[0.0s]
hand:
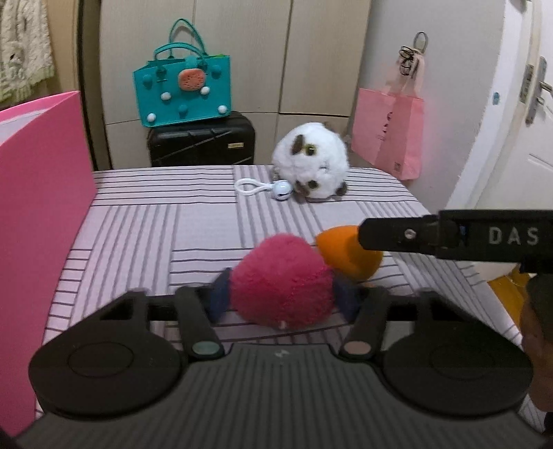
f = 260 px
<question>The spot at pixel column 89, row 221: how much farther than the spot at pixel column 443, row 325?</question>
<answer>The spot at pixel column 89, row 221 is 5.0 in farther back.</answer>
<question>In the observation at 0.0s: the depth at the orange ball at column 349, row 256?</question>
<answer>It's 6.6 in away.</answer>
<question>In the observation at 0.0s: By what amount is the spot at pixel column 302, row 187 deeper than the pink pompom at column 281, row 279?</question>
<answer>About 4.1 in further away.</answer>
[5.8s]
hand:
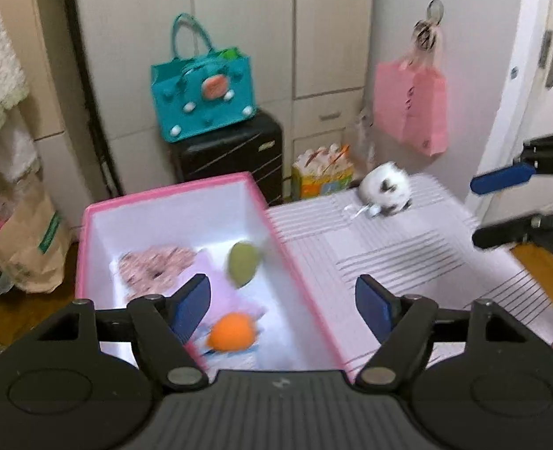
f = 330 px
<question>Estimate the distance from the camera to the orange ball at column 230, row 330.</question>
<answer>Its depth is about 12.6 in.</answer>
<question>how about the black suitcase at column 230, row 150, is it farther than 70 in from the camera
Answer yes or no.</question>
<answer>no</answer>
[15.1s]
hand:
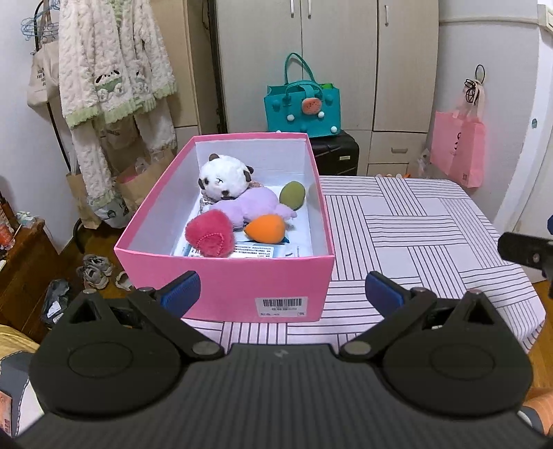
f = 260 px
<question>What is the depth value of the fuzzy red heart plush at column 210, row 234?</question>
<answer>Maybe 12.3 in.</answer>
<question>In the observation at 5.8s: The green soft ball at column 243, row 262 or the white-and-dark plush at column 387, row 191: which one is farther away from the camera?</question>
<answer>It's the white-and-dark plush.</answer>
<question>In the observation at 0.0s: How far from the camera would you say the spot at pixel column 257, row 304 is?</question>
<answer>Roughly 5.4 in from the viewpoint.</answer>
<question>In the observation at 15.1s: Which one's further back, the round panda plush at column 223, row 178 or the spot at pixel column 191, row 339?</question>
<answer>The more distant is the round panda plush at column 223, row 178.</answer>
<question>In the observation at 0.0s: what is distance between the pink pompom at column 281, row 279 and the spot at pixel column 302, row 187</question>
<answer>It's about 4.8 in.</answer>
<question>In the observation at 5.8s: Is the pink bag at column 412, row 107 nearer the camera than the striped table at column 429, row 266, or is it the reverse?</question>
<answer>The striped table is closest.</answer>
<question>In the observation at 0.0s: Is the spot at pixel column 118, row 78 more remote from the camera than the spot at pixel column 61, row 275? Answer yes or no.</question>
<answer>yes</answer>
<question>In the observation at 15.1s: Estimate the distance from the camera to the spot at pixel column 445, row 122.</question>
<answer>Roughly 36.0 in.</answer>
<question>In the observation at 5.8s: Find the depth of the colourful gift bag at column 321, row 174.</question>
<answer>52.9 in or so.</answer>
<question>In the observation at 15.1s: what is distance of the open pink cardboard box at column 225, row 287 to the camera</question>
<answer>It's 8.9 in away.</answer>
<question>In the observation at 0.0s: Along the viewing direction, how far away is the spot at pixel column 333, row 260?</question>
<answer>I'd estimate 6.8 in.</answer>
